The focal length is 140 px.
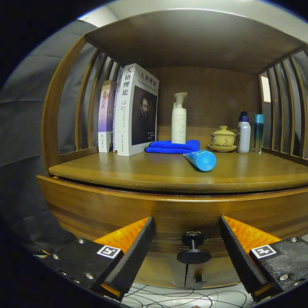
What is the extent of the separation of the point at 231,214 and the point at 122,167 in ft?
0.61

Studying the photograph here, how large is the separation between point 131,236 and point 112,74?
1.601 feet

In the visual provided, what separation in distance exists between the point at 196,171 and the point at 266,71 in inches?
19.65

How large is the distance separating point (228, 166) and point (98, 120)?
354 millimetres

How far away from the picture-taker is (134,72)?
0.930 ft

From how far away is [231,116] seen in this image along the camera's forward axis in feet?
1.41

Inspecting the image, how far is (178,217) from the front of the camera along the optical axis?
13.6 cm

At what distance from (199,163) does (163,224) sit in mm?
111

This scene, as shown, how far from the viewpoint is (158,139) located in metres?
0.50

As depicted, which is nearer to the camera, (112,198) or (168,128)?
(112,198)

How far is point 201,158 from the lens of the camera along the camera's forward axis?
0.20 metres

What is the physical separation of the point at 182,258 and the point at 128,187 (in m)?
0.12

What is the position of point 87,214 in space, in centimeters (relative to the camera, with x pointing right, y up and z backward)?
(-9.9, -9.3, -16.5)

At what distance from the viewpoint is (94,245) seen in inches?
2.85

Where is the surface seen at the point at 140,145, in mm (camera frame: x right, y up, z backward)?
(-36, 26, -368)

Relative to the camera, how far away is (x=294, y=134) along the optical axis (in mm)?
210

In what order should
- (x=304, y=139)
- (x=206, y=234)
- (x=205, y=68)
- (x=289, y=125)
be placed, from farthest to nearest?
(x=205, y=68), (x=289, y=125), (x=304, y=139), (x=206, y=234)

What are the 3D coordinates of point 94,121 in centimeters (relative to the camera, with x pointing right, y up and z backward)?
(-17.0, 10.2, -35.6)

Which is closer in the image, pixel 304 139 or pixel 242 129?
pixel 304 139

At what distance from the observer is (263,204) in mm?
112

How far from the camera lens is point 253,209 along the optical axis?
0.12 metres

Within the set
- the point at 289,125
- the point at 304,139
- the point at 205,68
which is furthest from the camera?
the point at 205,68

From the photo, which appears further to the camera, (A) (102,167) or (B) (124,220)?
(A) (102,167)
